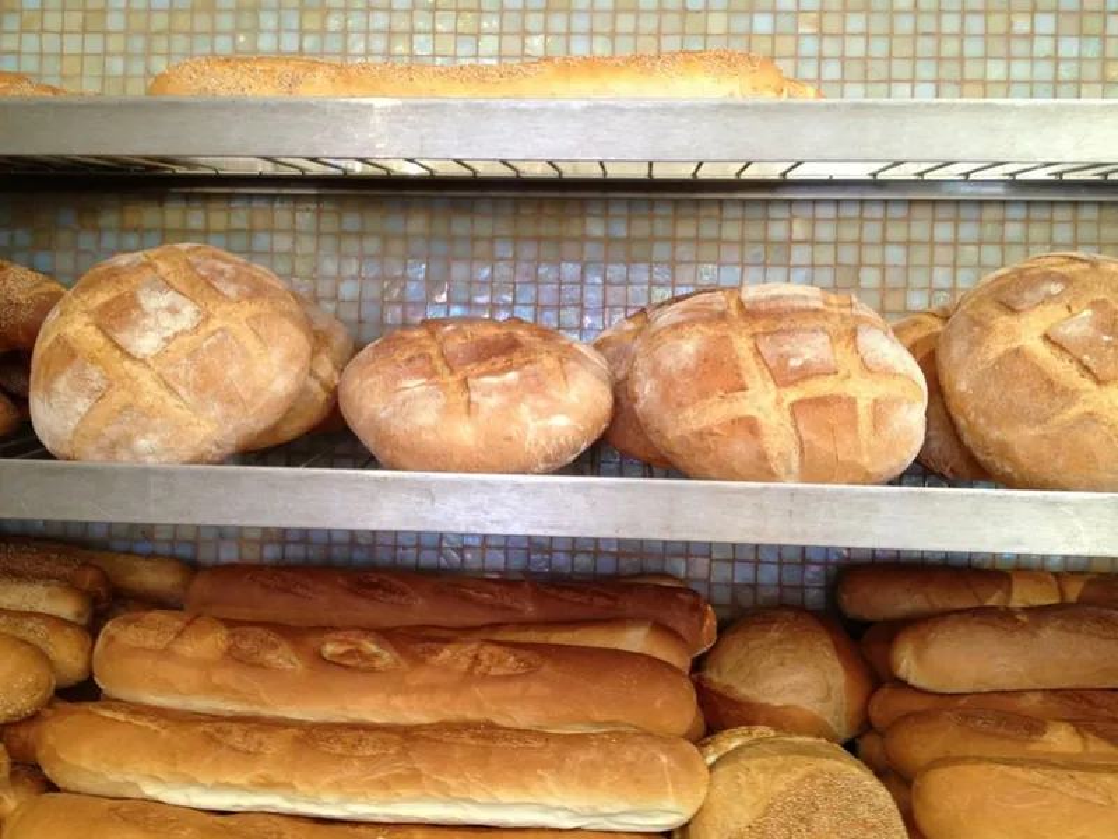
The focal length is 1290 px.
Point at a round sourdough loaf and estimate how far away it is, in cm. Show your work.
Position in the image: (777, 386)
Edges: (632, 367), (923, 409)
Span in the image = √((923 - 632)² + (409 - 367)²) = 294 px
Actual span ≈ 23.1 cm
Depth = focal length × actual span / span in the image = 1290 × 23.1 / 294 = 101.4 cm
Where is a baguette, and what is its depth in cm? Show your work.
Position in the image: (484, 77)
Edges: (148, 88), (819, 94)
Span in the image = √((819 - 148)² + (94 - 88)²) = 671 px
Actual span ≈ 55.9 cm
Depth = focal length × actual span / span in the image = 1290 × 55.9 / 671 = 107.5 cm
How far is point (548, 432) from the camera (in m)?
1.03
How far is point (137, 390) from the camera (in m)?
1.02
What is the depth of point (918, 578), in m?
1.27
